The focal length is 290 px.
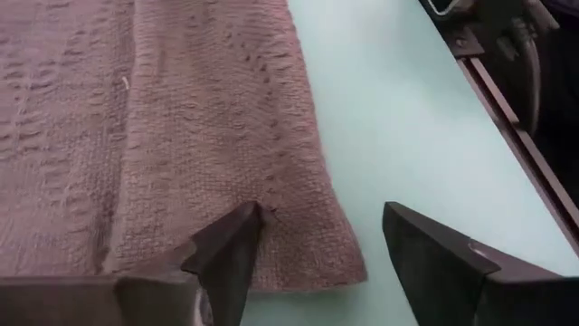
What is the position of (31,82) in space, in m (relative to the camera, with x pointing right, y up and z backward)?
(-0.106, 0.034, -0.118)

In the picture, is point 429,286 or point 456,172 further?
point 456,172

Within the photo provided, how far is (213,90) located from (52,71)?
67 millimetres

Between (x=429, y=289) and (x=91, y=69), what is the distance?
0.150m

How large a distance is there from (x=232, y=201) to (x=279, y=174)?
2.0cm

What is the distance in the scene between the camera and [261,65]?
4.79 inches

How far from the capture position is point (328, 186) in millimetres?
104

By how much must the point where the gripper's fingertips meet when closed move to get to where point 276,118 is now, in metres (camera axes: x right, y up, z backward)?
(-0.016, 0.037, -0.004)

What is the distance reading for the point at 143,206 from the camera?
0.341ft

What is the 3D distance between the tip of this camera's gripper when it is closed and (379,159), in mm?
32

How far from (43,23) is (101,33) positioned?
2.5 cm

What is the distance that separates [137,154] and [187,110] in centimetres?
2.6

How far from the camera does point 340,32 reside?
0.134 meters

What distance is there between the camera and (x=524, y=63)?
0.138 m

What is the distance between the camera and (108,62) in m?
0.126

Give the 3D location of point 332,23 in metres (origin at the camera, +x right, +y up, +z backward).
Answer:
(0.019, 0.066, -0.135)

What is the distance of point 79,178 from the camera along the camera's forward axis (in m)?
0.107

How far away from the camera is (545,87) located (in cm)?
13.5

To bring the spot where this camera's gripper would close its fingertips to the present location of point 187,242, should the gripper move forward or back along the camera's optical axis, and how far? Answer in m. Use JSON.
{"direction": "back", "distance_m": 0.035}

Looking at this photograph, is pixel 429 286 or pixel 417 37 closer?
pixel 429 286

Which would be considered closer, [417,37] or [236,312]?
[236,312]

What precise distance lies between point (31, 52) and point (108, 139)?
55 millimetres

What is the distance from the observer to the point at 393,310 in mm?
98

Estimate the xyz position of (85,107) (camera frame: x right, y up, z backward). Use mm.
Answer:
(-84, 24, -117)

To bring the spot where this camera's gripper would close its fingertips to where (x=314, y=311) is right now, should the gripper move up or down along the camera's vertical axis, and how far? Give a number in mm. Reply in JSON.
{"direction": "down", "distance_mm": 29}
